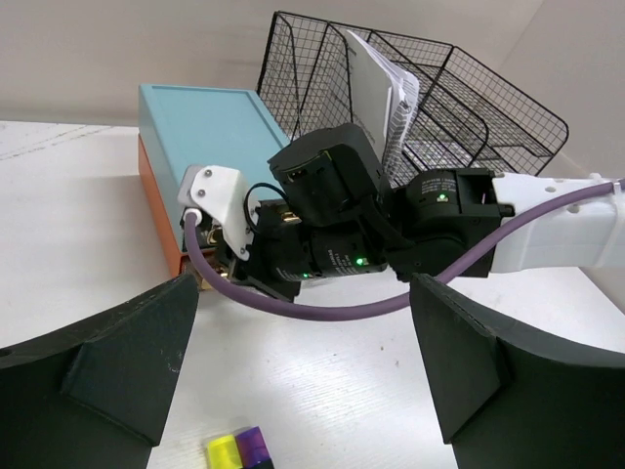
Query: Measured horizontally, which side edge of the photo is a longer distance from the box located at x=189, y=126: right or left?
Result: right
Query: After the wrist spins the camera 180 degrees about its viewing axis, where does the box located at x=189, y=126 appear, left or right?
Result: right
